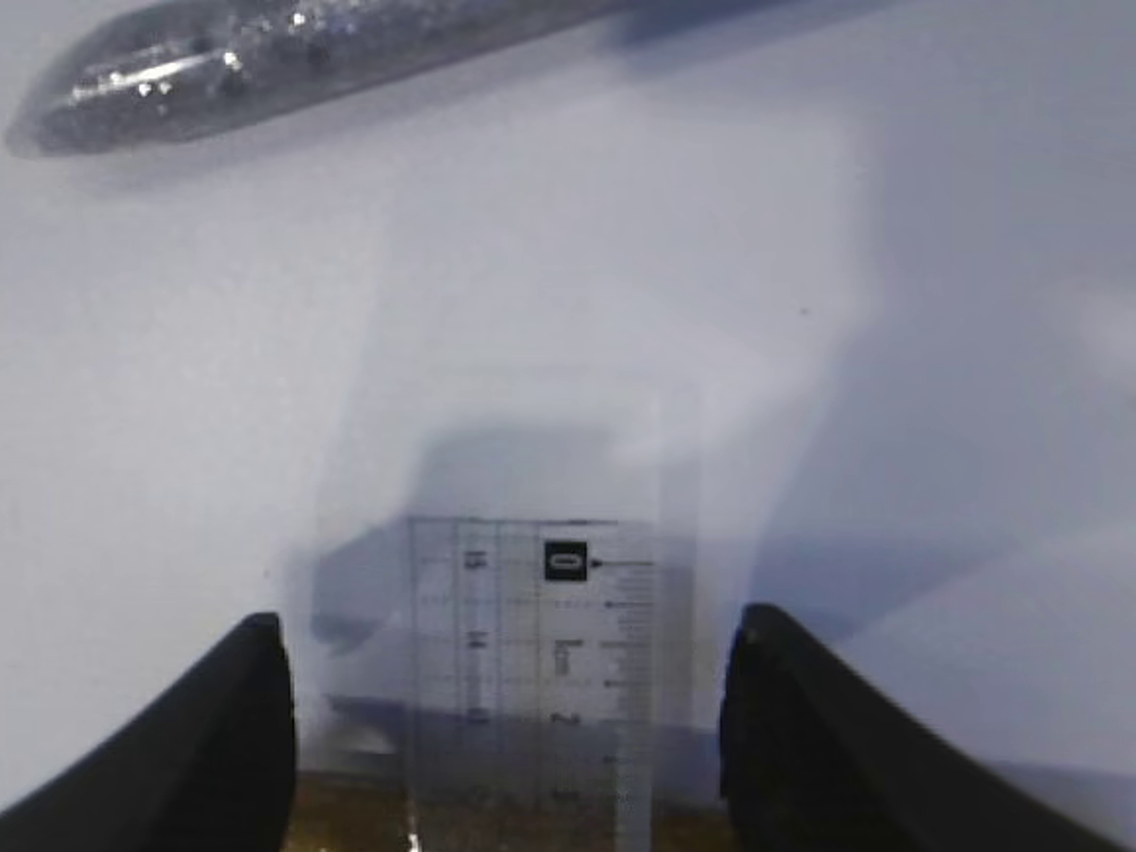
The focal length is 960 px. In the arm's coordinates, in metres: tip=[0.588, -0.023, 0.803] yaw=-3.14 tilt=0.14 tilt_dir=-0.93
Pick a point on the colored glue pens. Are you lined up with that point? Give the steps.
Colored glue pens: at (471, 835)
Going straight down, the gripper lands at: (502, 635)
Offset right in the image ≈ -0.004 m
Offset up in the image ≈ -0.026 m
Image right, in the arm's axes = (cos(yaw), sin(yaw)) = (cos(-3.14), sin(-3.14)) = (-1.000, -0.002)
Image up, in the arm's axes = (-sin(yaw), cos(yaw)) = (0.002, -1.000)
Move = offset right × image right + offset up × image up = -0.004 × (-1.000, -0.002) + (-0.026) × (0.002, -1.000) = (0.004, 0.026) m
Target = tip + move = (0.588, -0.023) + (0.004, 0.026) = (0.592, 0.003) m
Length of the move = √(0.004² + 0.026²) = 0.026 m
Lined up (within 0.02 m)? 0.026 ≥ 0.02, so no
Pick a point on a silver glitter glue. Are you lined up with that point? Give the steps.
Silver glitter glue: at (295, 59)
Going straight down, the gripper lands at: (502, 635)
Offset right in the image ≈ -0.024 m
Offset up in the image ≈ 0.067 m
Image right, in the arm's axes = (cos(yaw), sin(yaw)) = (cos(-3.14), sin(-3.14)) = (-1.000, -0.002)
Image up, in the arm's axes = (-sin(yaw), cos(yaw)) = (0.002, -1.000)
Move = offset right × image right + offset up × image up = -0.024 × (-1.000, -0.002) + 0.067 × (0.002, -1.000) = (0.024, -0.067) m
Target = tip + move = (0.588, -0.023) + (0.024, -0.067) = (0.612, -0.090) m
Length of the move = √(0.024² + (-0.067)²) = 0.071 m
Lined up (within 0.02 m)? 0.071 ≥ 0.02, so no
